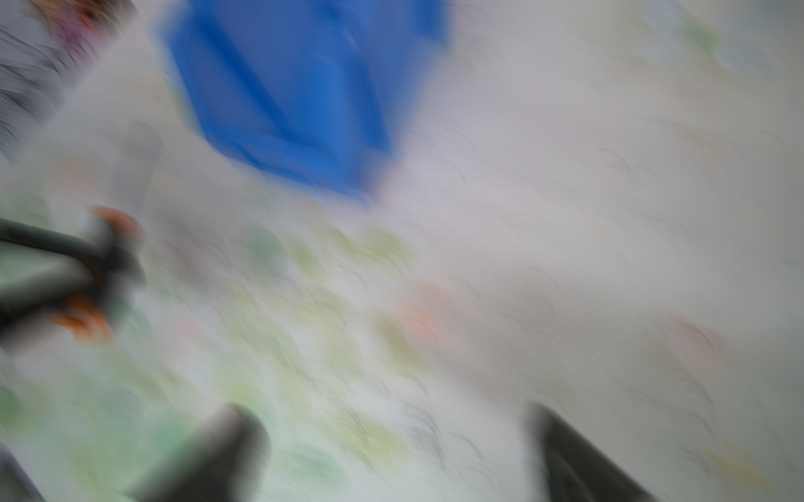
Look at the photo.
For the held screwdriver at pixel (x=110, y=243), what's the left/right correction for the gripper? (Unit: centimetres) left: 20.4
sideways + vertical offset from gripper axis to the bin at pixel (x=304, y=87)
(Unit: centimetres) left: 9.7, then up: 10.8
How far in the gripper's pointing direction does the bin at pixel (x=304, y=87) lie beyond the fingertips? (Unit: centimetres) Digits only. 30.1
